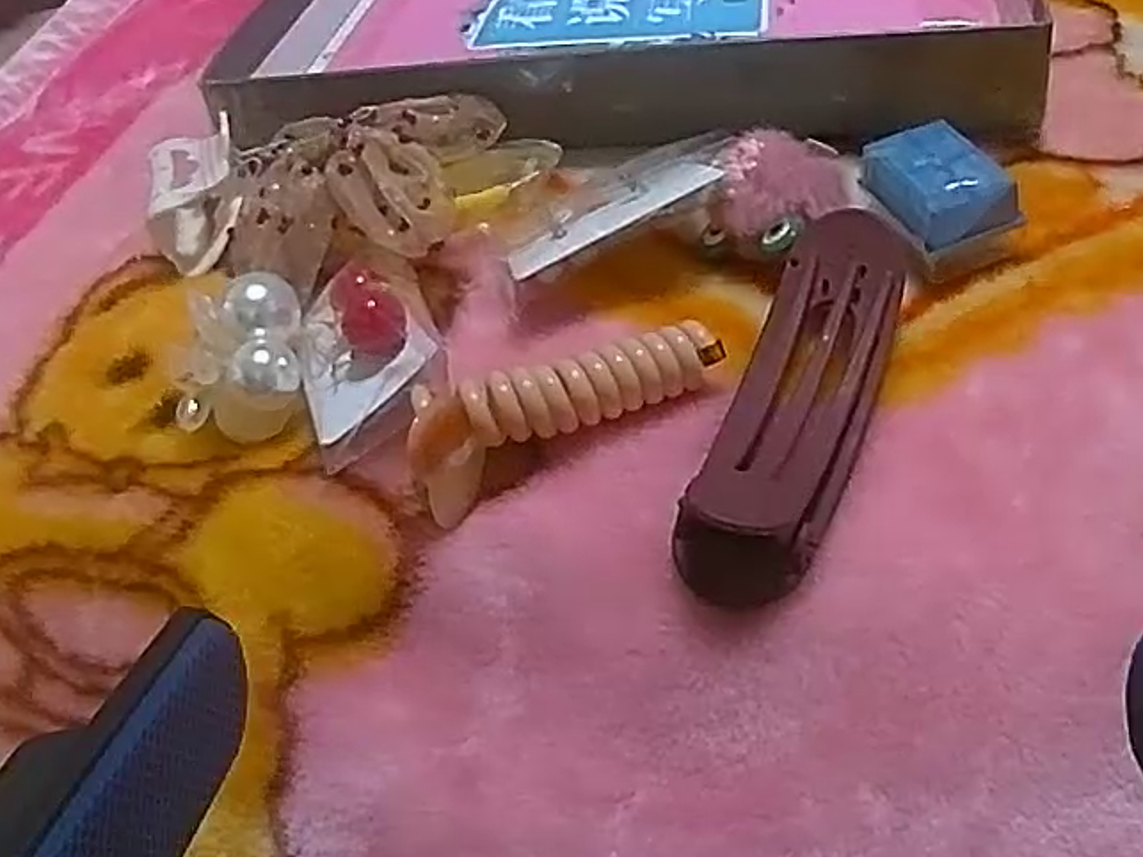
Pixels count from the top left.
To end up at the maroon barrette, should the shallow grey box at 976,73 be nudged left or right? Left
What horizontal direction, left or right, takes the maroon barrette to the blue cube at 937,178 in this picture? Right
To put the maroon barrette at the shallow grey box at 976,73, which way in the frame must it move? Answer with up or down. Up
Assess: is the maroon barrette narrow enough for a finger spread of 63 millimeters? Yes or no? Yes
